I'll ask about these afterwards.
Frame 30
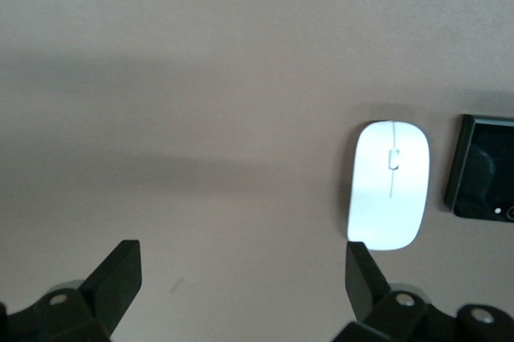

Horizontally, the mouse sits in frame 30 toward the right.
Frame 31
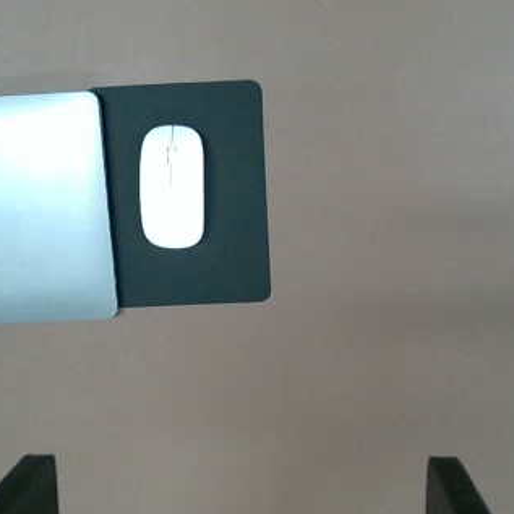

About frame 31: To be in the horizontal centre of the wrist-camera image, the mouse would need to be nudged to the right.
